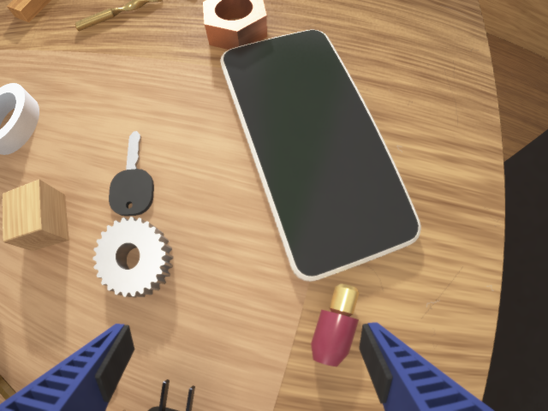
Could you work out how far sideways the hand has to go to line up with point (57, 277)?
The side offset from the fingertips to point (57, 277) works out to 10.8 cm to the left.

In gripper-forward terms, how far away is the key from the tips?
Along the gripper's pointing direction, the key lies ahead of the fingertips by 6.2 cm.

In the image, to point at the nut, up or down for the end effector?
The gripper, to aim squarely at the nut, must move in the image up.

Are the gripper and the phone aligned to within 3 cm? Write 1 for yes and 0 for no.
0

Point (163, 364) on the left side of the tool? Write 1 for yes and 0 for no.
1

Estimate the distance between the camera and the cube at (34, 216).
From where the picture was taken, the cube at (34, 216) is about 15.1 cm away.

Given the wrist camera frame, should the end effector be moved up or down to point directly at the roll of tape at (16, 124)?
In the wrist camera frame, the gripper points at the roll of tape by going up.

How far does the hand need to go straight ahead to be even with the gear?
The approach depth from the fingertips to the gear is about 3.6 cm.

